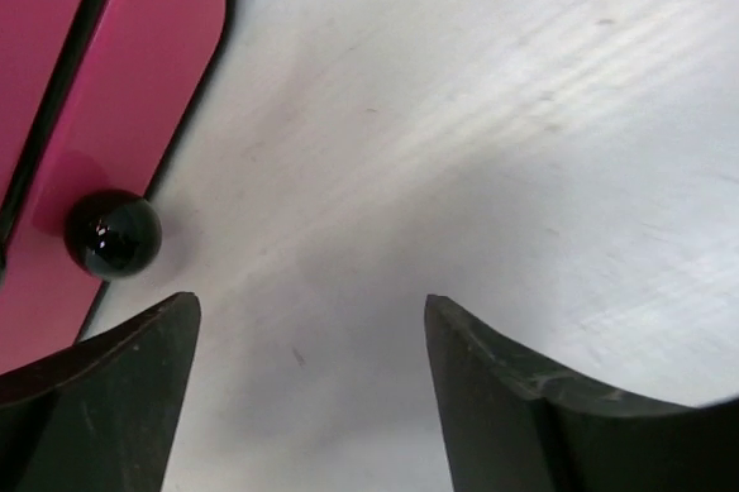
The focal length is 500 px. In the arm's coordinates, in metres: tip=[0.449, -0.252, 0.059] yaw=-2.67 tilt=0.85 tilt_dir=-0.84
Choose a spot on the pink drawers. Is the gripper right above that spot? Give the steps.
Pink drawers: at (122, 106)
Where the gripper would land: (340, 289)
Gap right in the picture ≈ -0.057 m
Gap up in the picture ≈ 0.060 m
Picture right, in the arm's axes = (cos(yaw), sin(yaw)) = (cos(-2.67), sin(-2.67)) = (-0.891, -0.454)
Picture up, in the arm's axes = (-sin(yaw), cos(yaw)) = (0.454, -0.891)
Move = gap right × picture right + gap up × picture up = -0.057 × (-0.891, -0.454) + 0.060 × (0.454, -0.891) = (0.078, -0.028) m
Target = tip + move = (0.449, -0.252) + (0.078, -0.028) = (0.527, -0.280) m
Length of the move = √(0.078² + (-0.028)²) = 0.083 m
Lined up (within 0.02 m)? 0.083 ≥ 0.02, so no
